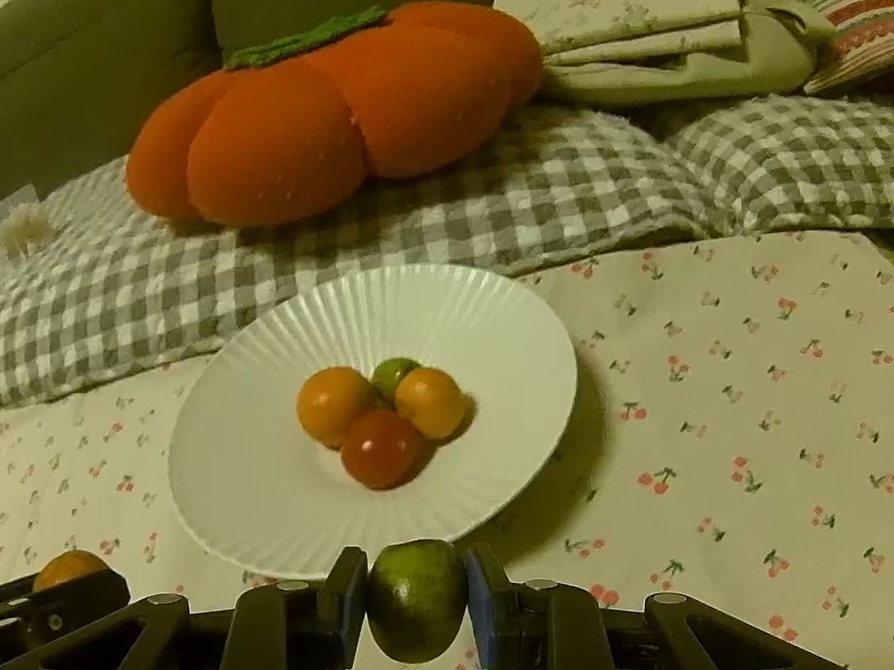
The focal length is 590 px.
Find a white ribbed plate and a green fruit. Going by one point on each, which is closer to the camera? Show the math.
White ribbed plate: at (270, 501), depth: about 28.2 cm
Green fruit: at (416, 587), depth: about 12.2 cm
Comparison: 12.2 < 28.2
Closer to the camera: green fruit
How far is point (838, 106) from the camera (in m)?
0.378
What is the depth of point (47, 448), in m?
0.397
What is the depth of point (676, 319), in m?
0.323
